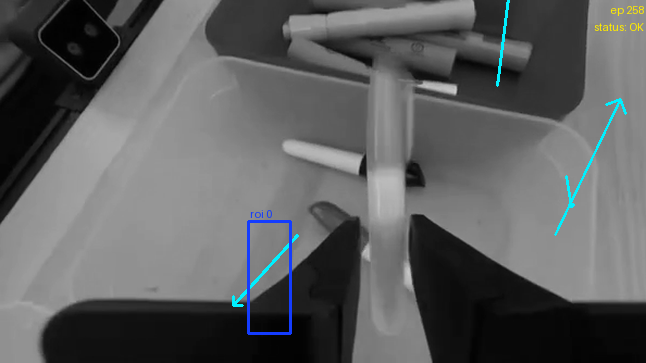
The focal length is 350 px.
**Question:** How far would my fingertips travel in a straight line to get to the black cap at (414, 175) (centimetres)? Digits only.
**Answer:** 9.6

